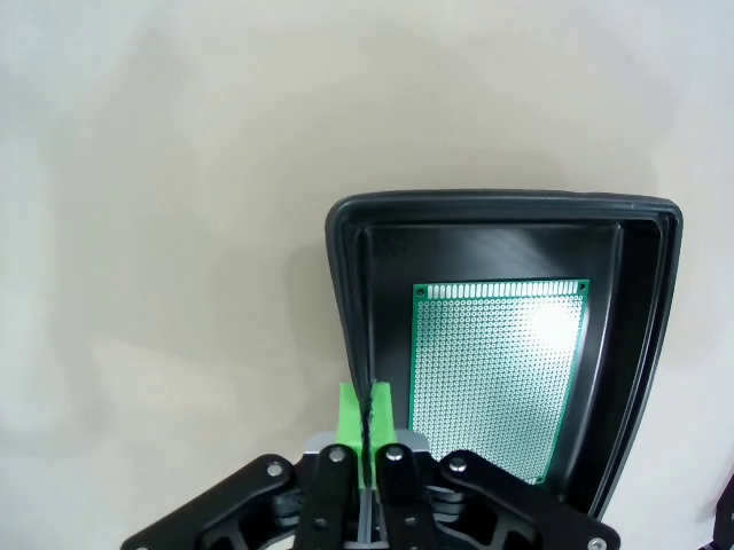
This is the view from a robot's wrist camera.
### Is the point at (217, 473) further away from the camera than the point at (365, 166)? Reply YES or NO.
YES.

### How far into the scene is the point at (619, 79), counting from the camera?
138 millimetres.

### Depth reading at the point at (631, 46)?
133 millimetres.

### how far away is the point at (95, 308) from the camera in this shot
157 millimetres.

### Compute the depth of the point at (46, 276) in camera coordinates.
151 millimetres.

